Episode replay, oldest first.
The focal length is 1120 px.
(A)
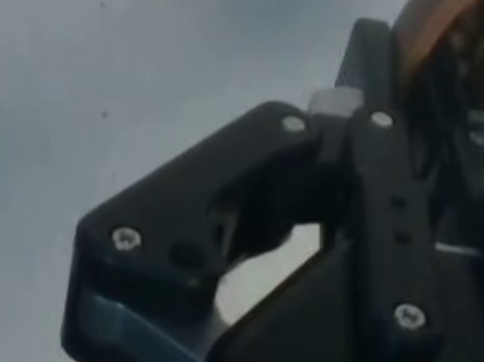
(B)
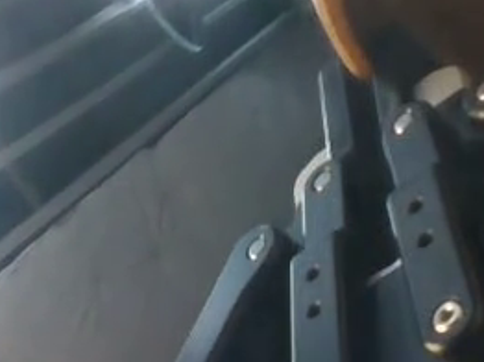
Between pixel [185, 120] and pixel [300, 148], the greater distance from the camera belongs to pixel [300, 148].
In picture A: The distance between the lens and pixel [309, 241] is 42.5 cm.
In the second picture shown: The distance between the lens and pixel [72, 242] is 270.7 cm.
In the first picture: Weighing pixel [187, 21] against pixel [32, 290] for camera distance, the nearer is pixel [187, 21].
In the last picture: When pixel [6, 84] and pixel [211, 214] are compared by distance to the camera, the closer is pixel [6, 84].
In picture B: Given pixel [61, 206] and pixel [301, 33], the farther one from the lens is pixel [301, 33].
